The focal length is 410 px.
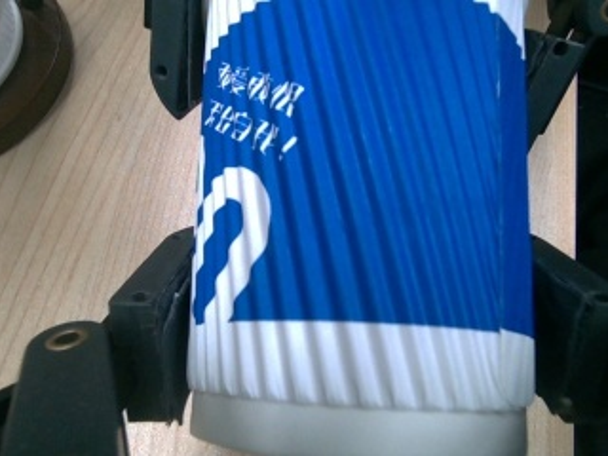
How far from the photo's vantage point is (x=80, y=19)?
0.18 m

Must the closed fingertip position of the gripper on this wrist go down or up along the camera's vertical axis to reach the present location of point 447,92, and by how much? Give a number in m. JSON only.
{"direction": "up", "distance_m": 0.026}

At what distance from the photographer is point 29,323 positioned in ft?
0.46

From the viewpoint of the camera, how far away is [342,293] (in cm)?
5.5

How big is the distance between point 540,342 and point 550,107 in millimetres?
57

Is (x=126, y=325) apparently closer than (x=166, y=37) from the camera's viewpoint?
Yes

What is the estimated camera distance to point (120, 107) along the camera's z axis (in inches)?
6.55

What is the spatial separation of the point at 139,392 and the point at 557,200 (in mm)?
170

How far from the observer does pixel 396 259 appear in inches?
2.16

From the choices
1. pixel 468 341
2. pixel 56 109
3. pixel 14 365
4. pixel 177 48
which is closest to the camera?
pixel 468 341

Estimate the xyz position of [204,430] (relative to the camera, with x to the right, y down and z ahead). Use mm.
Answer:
(-15, 30, 61)

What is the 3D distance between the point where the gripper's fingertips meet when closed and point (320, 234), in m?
0.06

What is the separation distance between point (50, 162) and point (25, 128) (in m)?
0.02

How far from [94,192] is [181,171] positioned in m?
0.03

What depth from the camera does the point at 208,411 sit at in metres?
0.06

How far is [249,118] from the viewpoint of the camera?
61 millimetres

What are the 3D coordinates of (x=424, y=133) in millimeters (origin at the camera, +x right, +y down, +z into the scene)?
(16, -13, 56)

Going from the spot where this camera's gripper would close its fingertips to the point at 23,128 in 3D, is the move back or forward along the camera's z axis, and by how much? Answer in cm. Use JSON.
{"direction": "forward", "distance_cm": 4.2}

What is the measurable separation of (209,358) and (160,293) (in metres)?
0.01

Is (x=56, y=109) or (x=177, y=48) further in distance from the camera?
(x=56, y=109)

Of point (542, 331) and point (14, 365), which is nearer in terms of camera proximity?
point (542, 331)

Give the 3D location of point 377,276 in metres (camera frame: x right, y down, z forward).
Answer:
(0.010, 0.006, 0.055)

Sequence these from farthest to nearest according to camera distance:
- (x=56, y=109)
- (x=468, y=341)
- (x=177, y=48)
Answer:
(x=56, y=109) → (x=177, y=48) → (x=468, y=341)

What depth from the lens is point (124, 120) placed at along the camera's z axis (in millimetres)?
165

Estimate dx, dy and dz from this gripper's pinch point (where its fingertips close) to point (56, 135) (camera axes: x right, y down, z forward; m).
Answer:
(-0.107, -0.044, 0.047)

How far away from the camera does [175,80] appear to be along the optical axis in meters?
0.10
